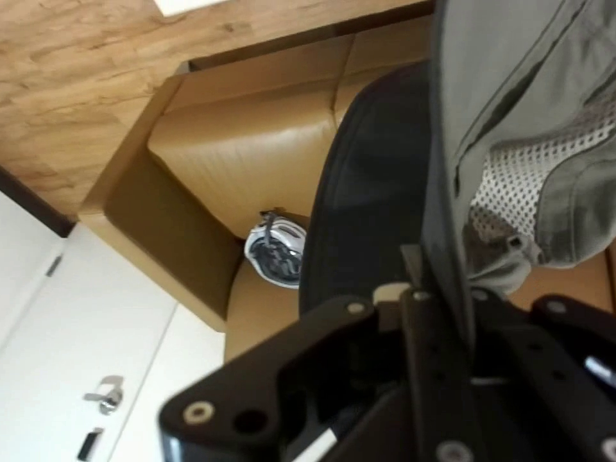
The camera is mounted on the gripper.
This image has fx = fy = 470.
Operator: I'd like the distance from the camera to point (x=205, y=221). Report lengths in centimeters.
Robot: 147.4 cm
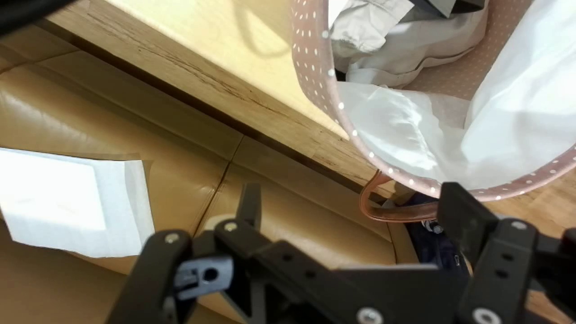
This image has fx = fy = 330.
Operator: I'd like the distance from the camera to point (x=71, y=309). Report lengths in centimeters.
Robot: 89.5 cm
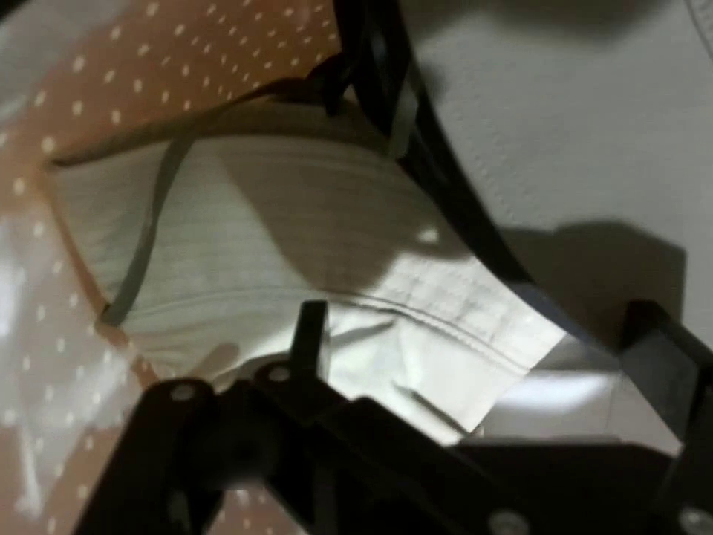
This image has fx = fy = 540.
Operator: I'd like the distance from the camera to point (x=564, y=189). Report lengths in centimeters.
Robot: 16.6 cm
